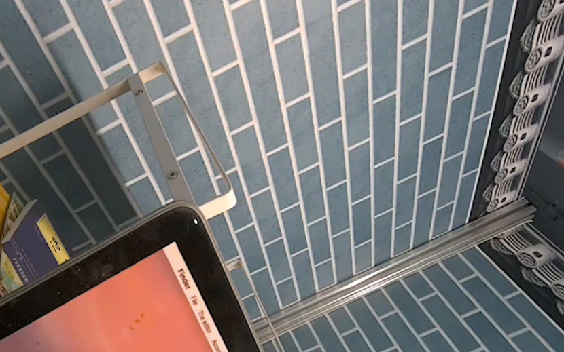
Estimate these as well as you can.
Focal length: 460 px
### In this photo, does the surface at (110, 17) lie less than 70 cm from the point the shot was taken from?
Yes

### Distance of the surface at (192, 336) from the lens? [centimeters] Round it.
Around 18 cm.

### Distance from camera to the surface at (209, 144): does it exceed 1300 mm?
No

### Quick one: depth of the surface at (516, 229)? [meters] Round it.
I'd say 1.07 m.

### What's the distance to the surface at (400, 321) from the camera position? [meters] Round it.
About 0.98 m from the camera.

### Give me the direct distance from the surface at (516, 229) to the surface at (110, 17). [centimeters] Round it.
90 cm

